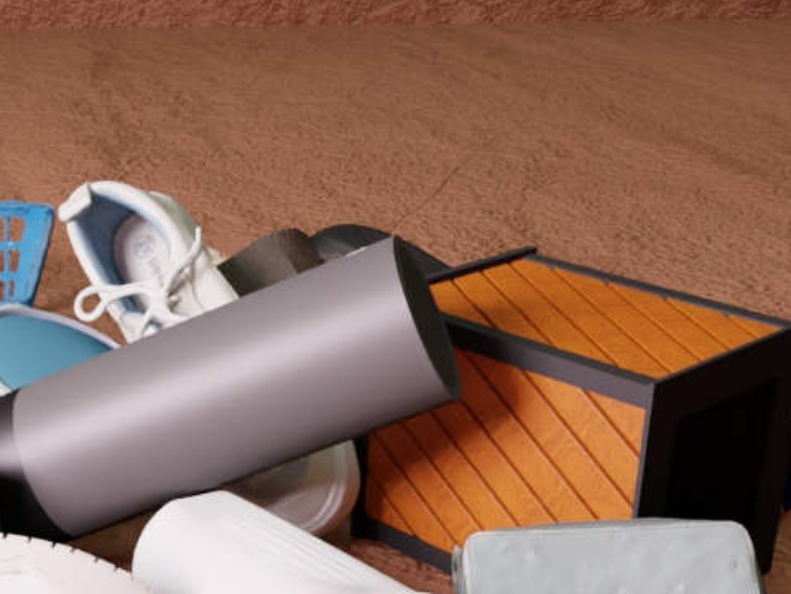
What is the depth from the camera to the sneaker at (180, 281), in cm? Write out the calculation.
Edge pixels: (68, 196), (352, 509)
Real span across the view: about 23.0 cm
Apparent span = sqrt((352 - 68)^2 + (509 - 196)^2) = 423 px
Focal length: about 1510 px
Depth = focal length * real span / apparent span = 1510 * 23.0 / 423 = 82.1 cm
